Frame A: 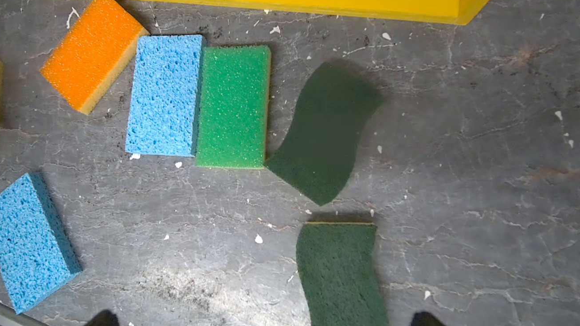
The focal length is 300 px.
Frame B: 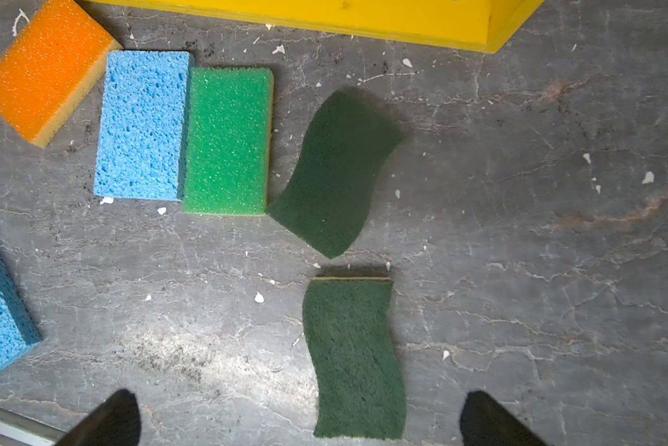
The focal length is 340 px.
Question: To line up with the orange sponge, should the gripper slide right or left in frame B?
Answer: left

